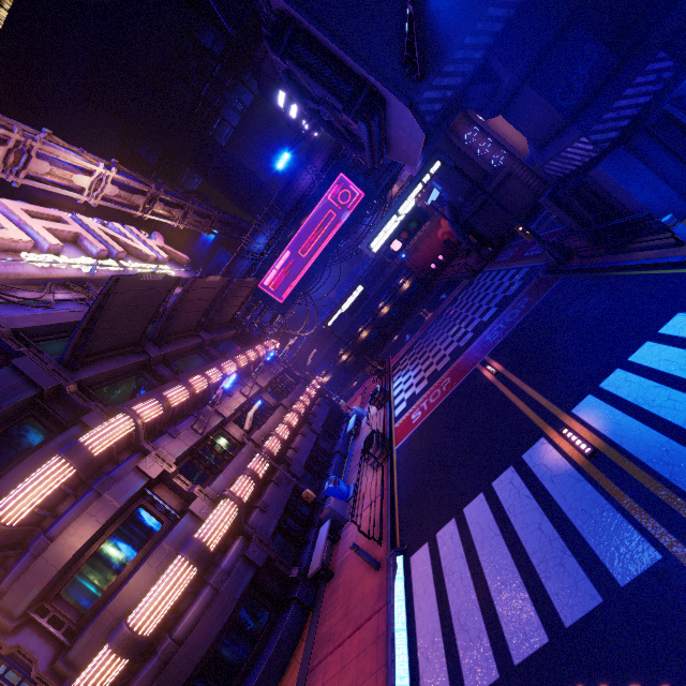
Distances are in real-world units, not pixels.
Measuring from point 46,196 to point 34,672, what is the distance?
30105 millimetres

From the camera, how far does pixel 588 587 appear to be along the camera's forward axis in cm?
526

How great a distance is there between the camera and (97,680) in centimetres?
889

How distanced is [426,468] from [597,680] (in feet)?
26.0

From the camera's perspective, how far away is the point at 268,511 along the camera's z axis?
14.0m

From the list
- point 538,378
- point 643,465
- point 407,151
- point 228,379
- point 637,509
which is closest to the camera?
point 637,509

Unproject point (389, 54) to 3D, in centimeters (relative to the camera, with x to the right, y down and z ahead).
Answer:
(130, -807, 958)

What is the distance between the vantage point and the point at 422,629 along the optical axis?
7.38 m

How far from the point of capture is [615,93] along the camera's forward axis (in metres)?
9.67

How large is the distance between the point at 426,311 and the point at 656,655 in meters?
35.4

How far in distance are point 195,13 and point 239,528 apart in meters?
95.6

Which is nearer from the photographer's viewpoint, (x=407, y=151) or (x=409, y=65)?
(x=409, y=65)

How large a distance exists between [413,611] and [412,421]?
9516 mm

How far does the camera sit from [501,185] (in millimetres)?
27438

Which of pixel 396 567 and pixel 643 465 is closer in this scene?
pixel 643 465

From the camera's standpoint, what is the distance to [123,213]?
7556cm

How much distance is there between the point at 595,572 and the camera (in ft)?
17.5

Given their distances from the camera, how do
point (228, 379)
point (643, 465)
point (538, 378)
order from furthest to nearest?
point (228, 379)
point (538, 378)
point (643, 465)

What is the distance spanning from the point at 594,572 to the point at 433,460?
7052 millimetres

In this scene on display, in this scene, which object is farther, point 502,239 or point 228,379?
point 502,239

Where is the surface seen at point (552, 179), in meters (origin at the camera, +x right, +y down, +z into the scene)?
(8.54, -6.66, 13.98)

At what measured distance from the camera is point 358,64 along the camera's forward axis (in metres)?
9.68

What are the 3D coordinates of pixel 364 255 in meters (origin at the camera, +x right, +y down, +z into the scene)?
(3.43, -13.62, 53.47)
